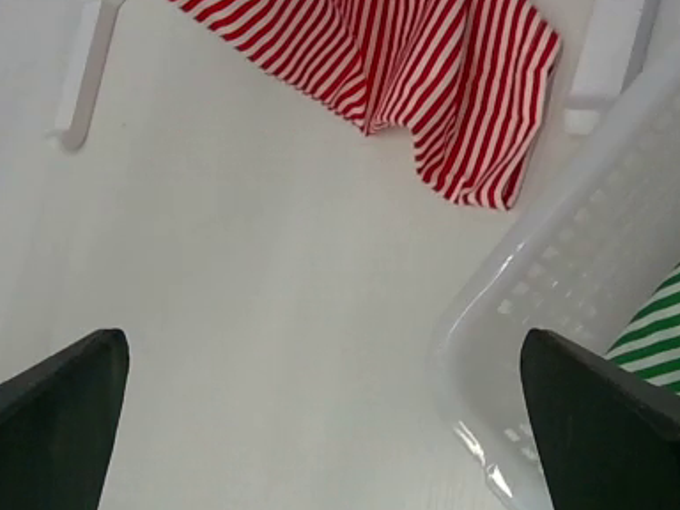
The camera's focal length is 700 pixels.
### How far is the basket at (537, 278) from me, looking through this camera? Tell me briefly.
Depth: 12.2 inches.

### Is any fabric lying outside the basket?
Yes, one piece is.

### I'd like the distance from the camera to the surface at (280, 69). Tell me briefly.
16.1 inches, roughly.

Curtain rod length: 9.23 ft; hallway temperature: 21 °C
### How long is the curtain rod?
The curtain rod is 9.23 ft long.

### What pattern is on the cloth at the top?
It has red and white stripes.

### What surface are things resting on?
A plain white surface.

